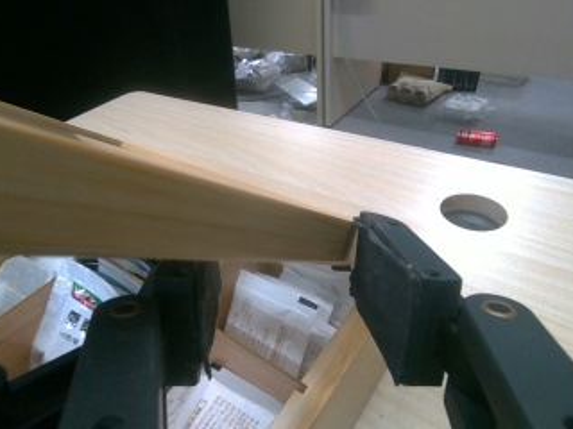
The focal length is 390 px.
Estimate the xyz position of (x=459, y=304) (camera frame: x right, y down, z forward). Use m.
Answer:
(0.031, 0.016, 0.073)

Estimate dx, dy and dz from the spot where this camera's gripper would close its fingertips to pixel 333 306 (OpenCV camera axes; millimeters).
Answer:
(25, 41, 92)

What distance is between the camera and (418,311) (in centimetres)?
7.4

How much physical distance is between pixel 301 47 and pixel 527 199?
4.903ft

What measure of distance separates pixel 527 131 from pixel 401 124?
476 mm

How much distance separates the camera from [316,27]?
1549 millimetres

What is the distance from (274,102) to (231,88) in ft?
1.582

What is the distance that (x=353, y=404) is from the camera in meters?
0.185

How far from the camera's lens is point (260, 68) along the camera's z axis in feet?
7.176

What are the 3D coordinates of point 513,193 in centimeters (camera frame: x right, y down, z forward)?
(19.3, -1.8, 35.0)

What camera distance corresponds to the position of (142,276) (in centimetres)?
19.4

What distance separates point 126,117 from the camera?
539 millimetres

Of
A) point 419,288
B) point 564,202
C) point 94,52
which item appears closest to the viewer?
point 419,288

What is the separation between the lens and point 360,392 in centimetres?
18.9

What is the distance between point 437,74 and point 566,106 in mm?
555

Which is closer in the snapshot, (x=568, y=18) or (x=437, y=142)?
(x=568, y=18)

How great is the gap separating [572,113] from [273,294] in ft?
6.532

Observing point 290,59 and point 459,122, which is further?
point 290,59

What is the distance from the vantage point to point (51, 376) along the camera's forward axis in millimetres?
58

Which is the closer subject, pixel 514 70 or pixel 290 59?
pixel 514 70

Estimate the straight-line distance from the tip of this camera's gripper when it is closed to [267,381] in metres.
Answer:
0.080

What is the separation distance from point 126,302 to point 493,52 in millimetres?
1535

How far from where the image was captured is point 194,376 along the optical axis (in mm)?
75

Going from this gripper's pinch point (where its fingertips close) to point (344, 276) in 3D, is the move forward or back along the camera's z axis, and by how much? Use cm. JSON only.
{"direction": "forward", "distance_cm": 8.6}

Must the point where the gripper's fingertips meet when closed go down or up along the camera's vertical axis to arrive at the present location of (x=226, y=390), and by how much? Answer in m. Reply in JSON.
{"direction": "down", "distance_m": 0.073}

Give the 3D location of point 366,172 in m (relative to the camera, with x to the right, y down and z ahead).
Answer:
(0.077, -0.041, 0.389)

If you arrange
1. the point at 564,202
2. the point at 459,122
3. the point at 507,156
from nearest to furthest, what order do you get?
1. the point at 564,202
2. the point at 507,156
3. the point at 459,122
